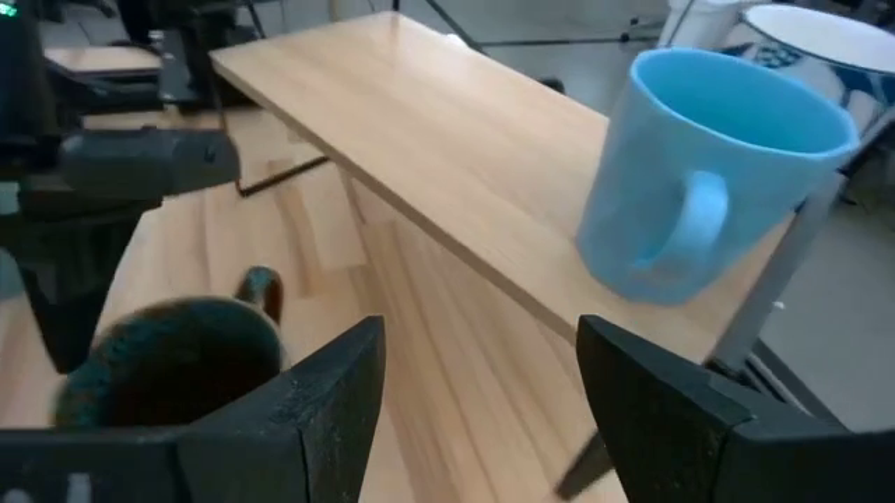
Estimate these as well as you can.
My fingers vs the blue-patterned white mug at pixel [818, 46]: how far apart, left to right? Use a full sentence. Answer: Relative to the jaws, the side-to-side position of the blue-patterned white mug at pixel [818, 46] is 15.8 centimeters right.
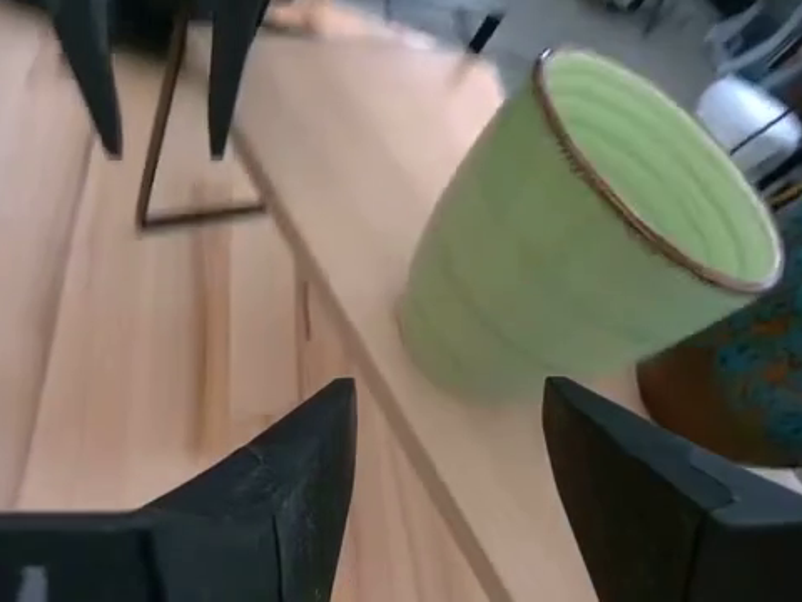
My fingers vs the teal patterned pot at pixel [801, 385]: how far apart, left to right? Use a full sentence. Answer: Relative to the jaws, the side-to-side position of the teal patterned pot at pixel [801, 385] is 12.6 centimeters right.
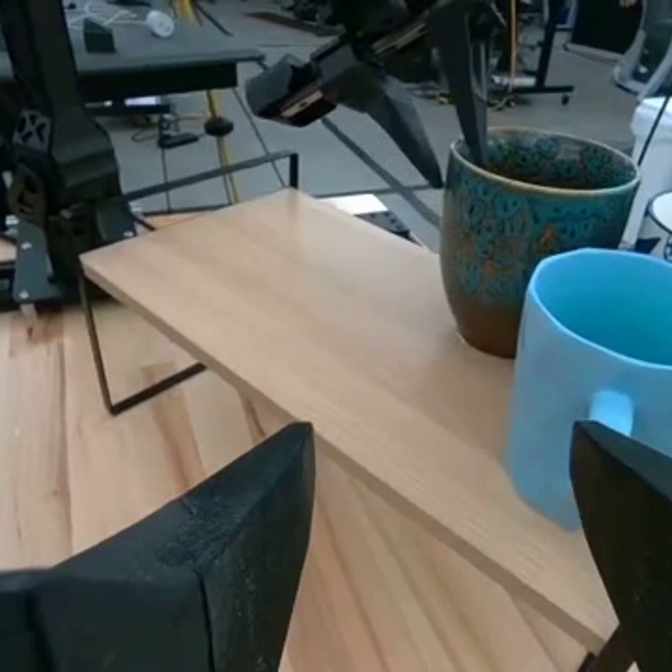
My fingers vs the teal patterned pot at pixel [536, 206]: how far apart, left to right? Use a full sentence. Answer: Relative to the jaws, the side-to-side position of the teal patterned pot at pixel [536, 206] is 5.7 centimeters right.
